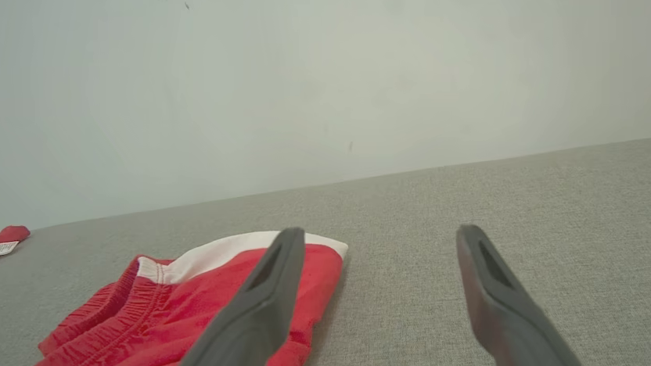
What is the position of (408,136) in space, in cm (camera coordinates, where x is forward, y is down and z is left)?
(60.9, -7.6, -13.2)

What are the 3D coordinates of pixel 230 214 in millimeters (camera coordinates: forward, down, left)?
(467, 37, 108)

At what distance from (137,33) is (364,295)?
57.8cm

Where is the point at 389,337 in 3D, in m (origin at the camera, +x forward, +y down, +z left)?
(0.226, 0.096, -0.039)

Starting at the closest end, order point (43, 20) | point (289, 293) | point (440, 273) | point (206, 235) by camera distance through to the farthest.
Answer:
point (289, 293) < point (440, 273) < point (206, 235) < point (43, 20)

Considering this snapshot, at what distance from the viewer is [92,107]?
0.719 meters

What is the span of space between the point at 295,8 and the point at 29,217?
2.244 feet

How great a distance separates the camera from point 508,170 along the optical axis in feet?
1.321

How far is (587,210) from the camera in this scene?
28.4cm

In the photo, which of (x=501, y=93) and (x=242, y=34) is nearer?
(x=501, y=93)

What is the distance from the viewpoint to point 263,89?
0.638 m

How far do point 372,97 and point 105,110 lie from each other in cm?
45.0

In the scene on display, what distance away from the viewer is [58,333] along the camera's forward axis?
25.3cm

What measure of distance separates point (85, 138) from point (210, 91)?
259 millimetres

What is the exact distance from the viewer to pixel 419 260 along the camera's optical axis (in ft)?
0.931

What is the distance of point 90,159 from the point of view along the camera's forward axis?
760mm

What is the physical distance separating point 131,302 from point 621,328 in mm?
307

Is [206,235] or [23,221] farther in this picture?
[23,221]

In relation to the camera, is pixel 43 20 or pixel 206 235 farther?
pixel 43 20

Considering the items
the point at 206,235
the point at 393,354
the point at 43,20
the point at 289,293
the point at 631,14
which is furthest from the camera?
the point at 43,20

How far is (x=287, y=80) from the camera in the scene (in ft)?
2.044

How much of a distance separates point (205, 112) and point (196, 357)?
2.101 feet

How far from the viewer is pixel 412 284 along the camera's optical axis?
26.1 centimetres
